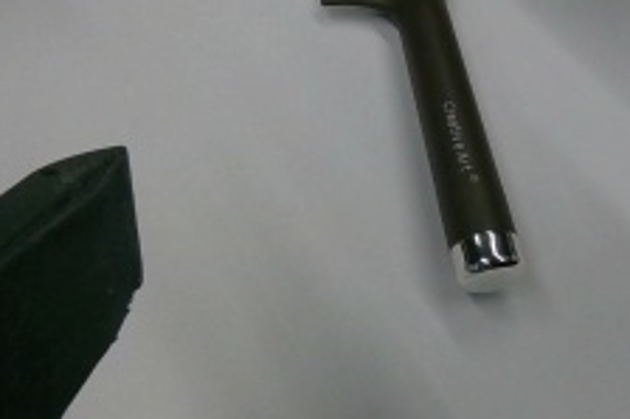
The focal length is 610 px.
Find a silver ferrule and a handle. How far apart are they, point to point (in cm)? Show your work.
Silver ferrule: pixel (485, 251), depth ~ 15.5 cm
Handle: pixel (476, 212), depth ~ 16.1 cm
Offset in the image plane ~ 0.9 cm
Depth offset = 16.1 - 15.5 = 0.6 cm
Distance = sqrt(offset in the image plane**2 + depth offset**2) = sqrt(0.9**2 + 0.6**2) = 1.1 cm
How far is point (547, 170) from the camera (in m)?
0.20
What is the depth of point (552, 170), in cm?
19.5
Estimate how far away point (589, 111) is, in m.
0.21
